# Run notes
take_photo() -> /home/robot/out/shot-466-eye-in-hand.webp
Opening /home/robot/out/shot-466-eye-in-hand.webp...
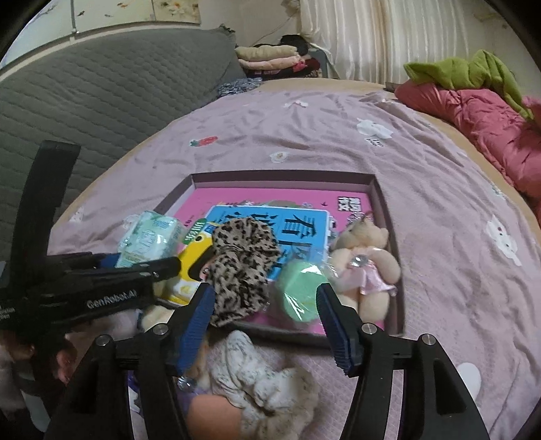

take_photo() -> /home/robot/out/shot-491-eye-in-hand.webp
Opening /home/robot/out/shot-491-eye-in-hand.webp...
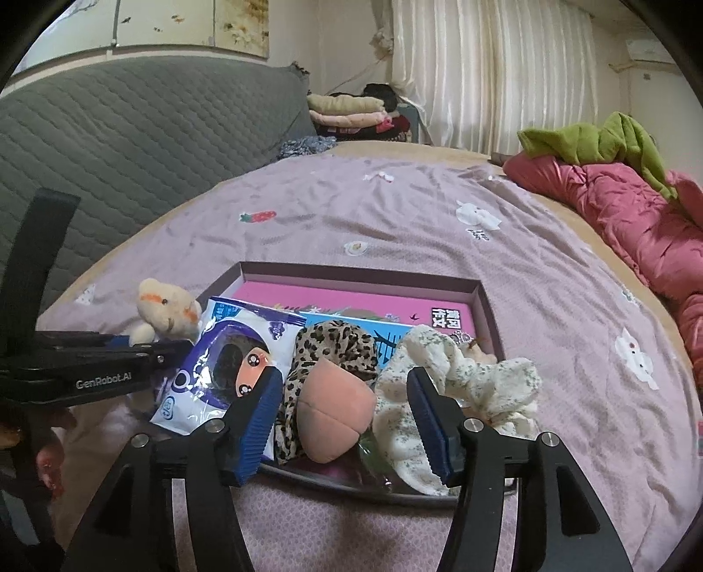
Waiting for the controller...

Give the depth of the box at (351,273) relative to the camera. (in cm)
31.4 centimeters
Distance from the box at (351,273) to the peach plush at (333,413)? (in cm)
21.2 centimeters
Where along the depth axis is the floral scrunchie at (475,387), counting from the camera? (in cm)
12.5 centimeters
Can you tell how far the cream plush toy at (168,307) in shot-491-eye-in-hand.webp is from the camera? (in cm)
17.5 centimeters
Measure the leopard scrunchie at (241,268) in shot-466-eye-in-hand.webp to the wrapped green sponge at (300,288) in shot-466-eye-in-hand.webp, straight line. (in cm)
4.5 centimeters
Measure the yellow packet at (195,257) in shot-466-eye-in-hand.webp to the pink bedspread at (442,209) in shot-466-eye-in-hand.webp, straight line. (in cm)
33.7 centimeters
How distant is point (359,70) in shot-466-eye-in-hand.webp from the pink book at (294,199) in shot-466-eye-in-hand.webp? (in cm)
268.3 centimeters
